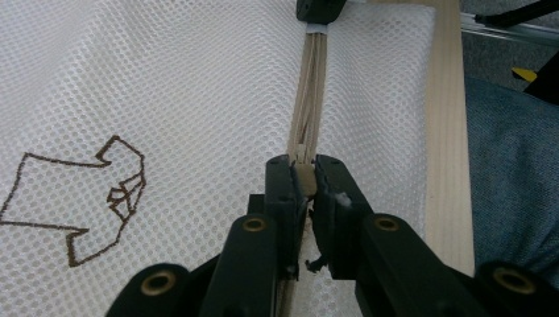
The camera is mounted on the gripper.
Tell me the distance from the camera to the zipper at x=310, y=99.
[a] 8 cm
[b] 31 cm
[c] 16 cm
c
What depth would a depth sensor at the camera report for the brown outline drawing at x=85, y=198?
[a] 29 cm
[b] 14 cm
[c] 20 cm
b
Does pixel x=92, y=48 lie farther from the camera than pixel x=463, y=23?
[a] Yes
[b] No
b
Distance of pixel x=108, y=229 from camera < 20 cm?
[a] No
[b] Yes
b
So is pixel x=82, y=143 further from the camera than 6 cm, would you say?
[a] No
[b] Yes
b
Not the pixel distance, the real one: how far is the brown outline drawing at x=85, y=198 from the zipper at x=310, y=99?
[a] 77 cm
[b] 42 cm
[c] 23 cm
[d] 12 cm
d
